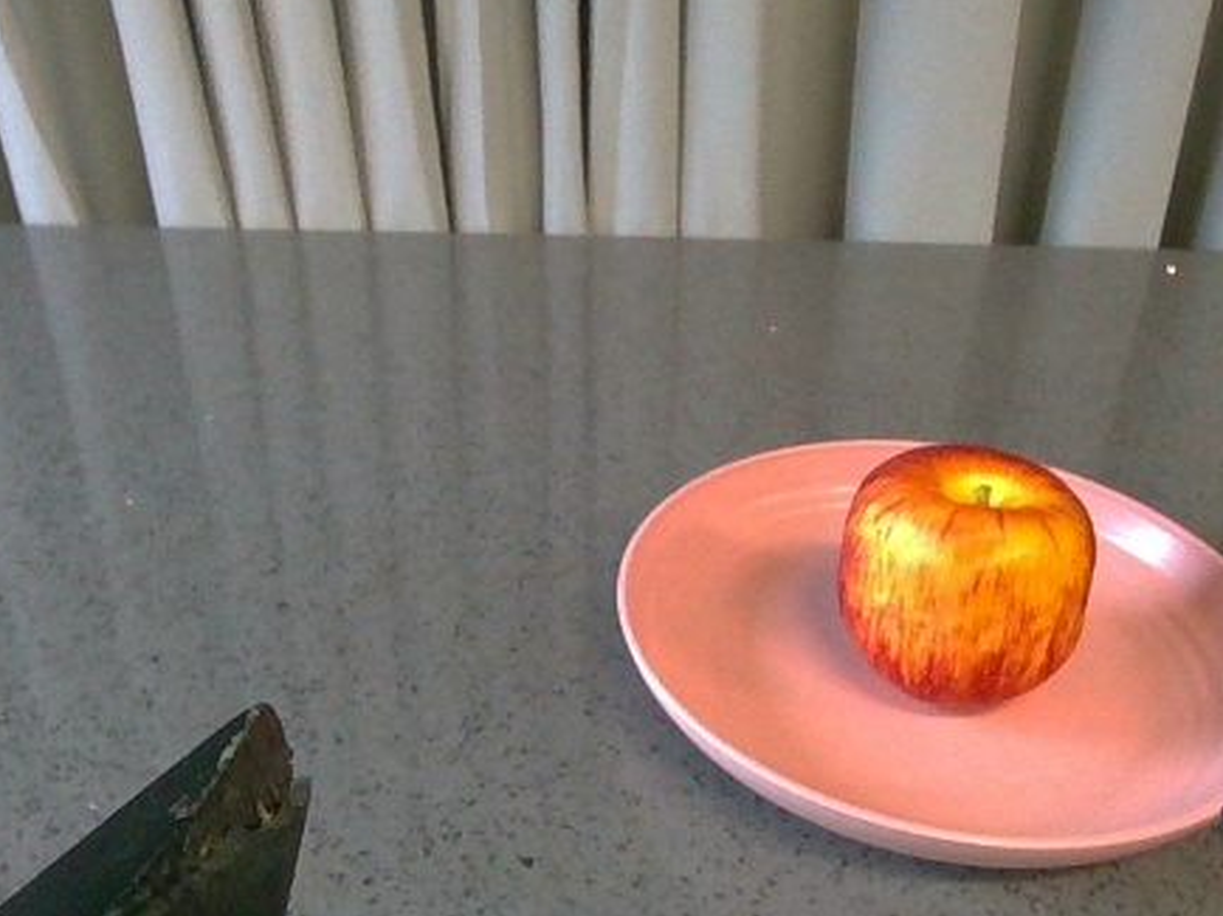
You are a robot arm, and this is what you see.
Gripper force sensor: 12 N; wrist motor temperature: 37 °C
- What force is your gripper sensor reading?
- My gripper force sensor reads 12 N.
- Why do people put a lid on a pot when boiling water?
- A lid traps heat and steam, so the water boils faster and uses less energy.
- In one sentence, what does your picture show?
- It shows an apple resting on a pink dish on a grey speckled surface, in front of light-coloured curtains.
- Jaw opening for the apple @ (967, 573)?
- 68mm
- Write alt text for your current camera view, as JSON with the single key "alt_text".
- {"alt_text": "A red and yellow apple on a pink plate on a grey speckled surface, with pale curtains behind."}
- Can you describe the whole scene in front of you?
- A red and yellow apple sits on a shallow pink plate on the right side of a speckled grey surface. Pale grey curtains hang behind it, with their folds faintly reflected in the surface. The worn, dark tip of what looks like my gripper pokes in at the lower left.
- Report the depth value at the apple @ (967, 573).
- 290mm
